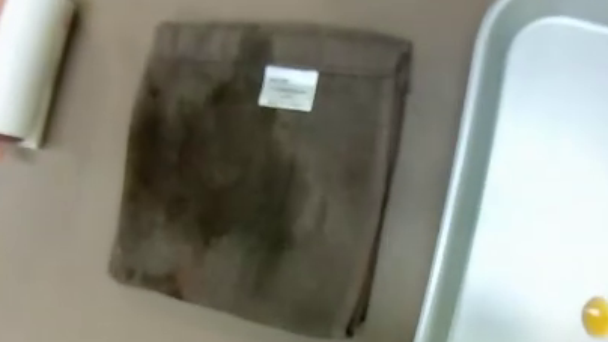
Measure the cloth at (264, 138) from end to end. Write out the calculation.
Real span ≈ 17.2 cm
Opposite edges: (229, 314), (287, 23)
Span in pixels = sqrt((287 - 229)^2 + (314 - 23)^2) = 297 px
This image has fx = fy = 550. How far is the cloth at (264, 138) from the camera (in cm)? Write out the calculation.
Distance from the camera = focal length * real span / span in pixels = 550 * 17.2 / 297 = 31.9 cm
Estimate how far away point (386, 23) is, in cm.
29.8
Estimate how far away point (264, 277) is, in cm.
30.4
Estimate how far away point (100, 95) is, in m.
0.347
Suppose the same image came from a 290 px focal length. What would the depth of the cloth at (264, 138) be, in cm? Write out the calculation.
Distance from the camera = focal length * real span / span in pixels = 290 * 17.2 / 297 = 16.8 cm
